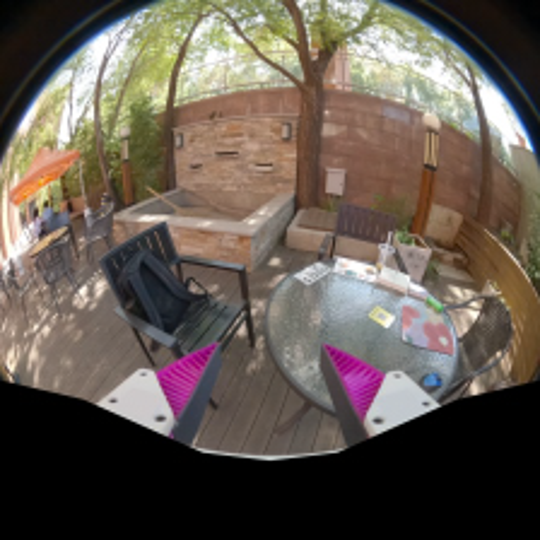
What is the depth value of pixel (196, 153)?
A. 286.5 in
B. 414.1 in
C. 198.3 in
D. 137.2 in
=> D
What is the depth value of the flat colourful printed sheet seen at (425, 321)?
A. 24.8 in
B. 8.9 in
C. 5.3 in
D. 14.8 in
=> A
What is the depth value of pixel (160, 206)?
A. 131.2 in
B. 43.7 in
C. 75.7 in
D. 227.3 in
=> A
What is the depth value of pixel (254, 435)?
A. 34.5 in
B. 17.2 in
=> A
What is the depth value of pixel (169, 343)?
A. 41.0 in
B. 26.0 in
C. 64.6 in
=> B
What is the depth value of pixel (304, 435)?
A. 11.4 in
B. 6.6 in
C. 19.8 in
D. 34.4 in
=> D
